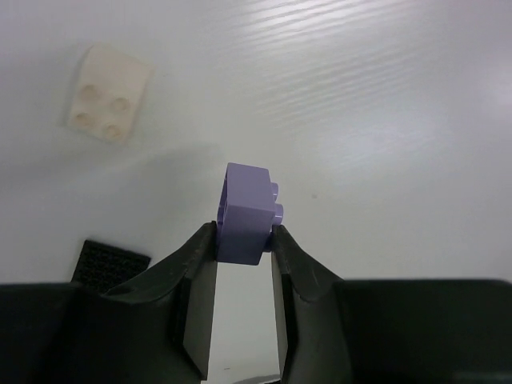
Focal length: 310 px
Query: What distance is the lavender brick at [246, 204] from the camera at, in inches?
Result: approximately 4.7 in
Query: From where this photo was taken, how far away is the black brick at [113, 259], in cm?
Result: approximately 23.0 cm
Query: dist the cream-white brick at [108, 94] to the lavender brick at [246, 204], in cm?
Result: approximately 12.6 cm
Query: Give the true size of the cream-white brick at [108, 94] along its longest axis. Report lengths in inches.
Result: approximately 2.1 in
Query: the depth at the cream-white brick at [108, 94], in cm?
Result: approximately 18.6 cm
